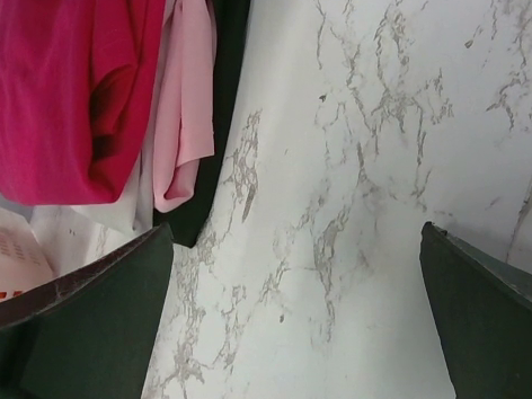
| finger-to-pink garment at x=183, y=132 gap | 13.1 centimetres |
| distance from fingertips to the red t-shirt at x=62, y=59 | 20.1 centimetres |
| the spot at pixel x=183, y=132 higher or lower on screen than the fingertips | higher |
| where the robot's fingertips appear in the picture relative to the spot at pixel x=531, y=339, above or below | above |
